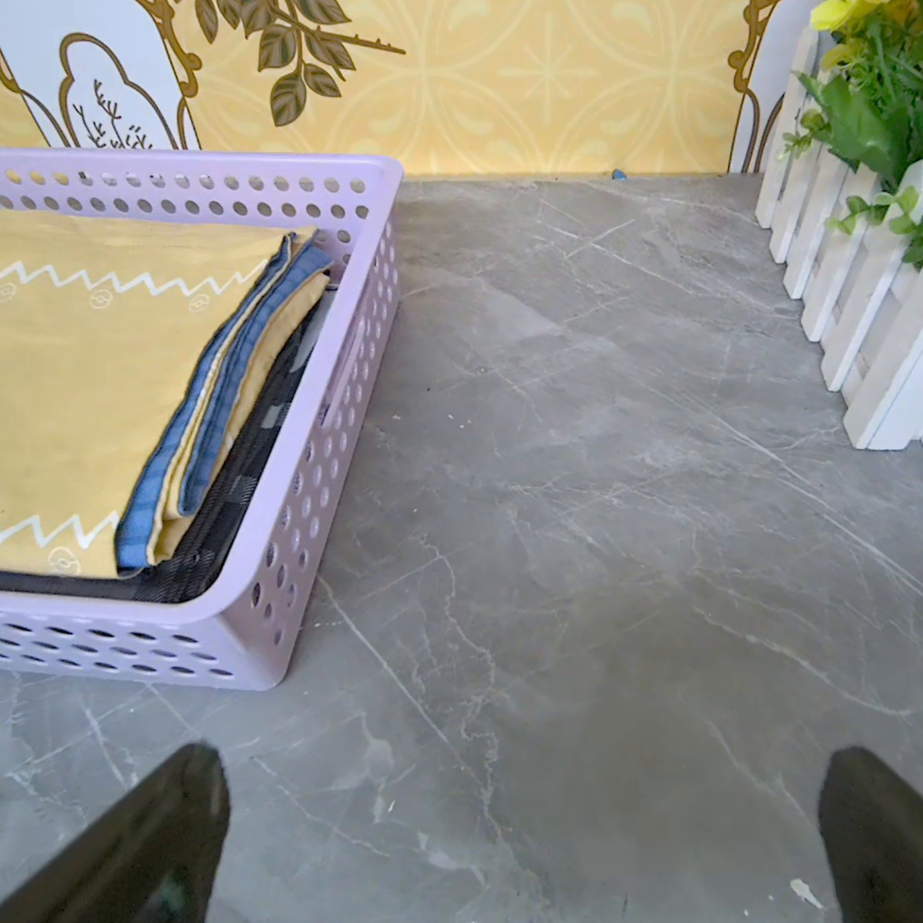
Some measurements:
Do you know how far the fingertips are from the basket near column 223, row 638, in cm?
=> Roughly 14.6 cm.
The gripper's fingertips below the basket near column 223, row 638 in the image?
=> Yes.
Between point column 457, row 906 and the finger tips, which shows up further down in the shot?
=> Point column 457, row 906.
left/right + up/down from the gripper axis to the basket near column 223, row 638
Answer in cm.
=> 9.3 cm left; 6.5 cm down.
